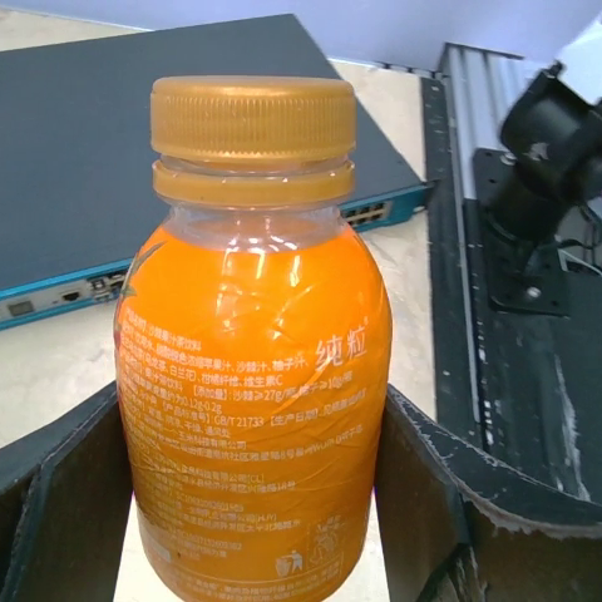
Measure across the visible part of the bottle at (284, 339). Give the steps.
Physical size ≈ 5.6 cm
Opposite edges: (116, 339), (390, 339)
Apparent size = 390 − 116 = 274 px
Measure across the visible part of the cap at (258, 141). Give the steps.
Physical size ≈ 3.7 cm
Opposite edges: (152, 141), (354, 141)
Apparent size = 354 − 152 = 202 px
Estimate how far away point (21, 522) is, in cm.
7.8
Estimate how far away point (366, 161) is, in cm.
48.5
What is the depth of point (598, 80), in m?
0.368
